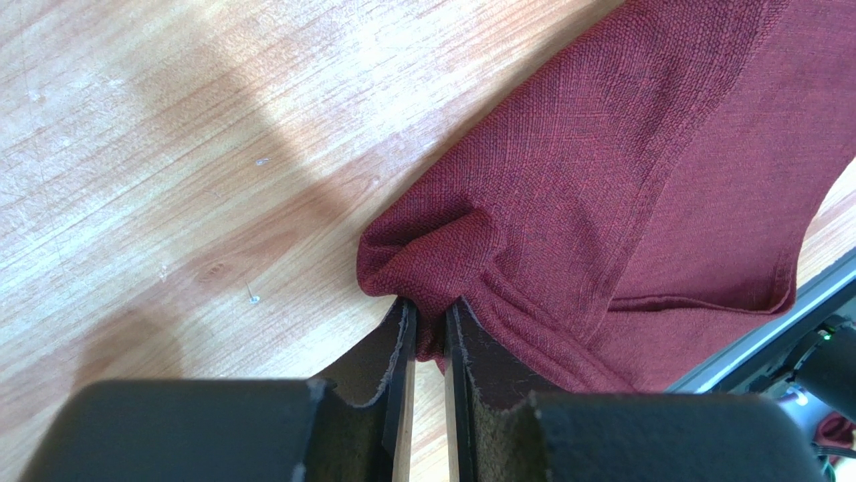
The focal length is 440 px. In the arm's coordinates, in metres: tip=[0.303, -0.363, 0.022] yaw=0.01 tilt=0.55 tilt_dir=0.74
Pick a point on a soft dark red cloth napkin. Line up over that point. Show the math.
Soft dark red cloth napkin: pixel (610, 213)
Where the gripper would land: (419, 284)
Error right in the image ≈ 0.081 m
Error up in the image ≈ 0.016 m
Image right, in the arm's axes = (cos(yaw), sin(yaw)) = (cos(0.01), sin(0.01)) = (1.000, 0.010)
Image up, in the arm's axes = (-sin(yaw), cos(yaw)) = (-0.010, 1.000)
Move = error right · image right + error up · image up = 0.081 · (1.000, 0.010) + 0.016 · (-0.010, 1.000) = (0.081, 0.017) m
New position = tip + move = (0.303, -0.363) + (0.081, 0.017) = (0.384, -0.346) m
Length of the move = √(0.081² + 0.017²) = 0.083 m
Lined up before the move (within 0.02 m)? 0.083 ≥ 0.02, so no
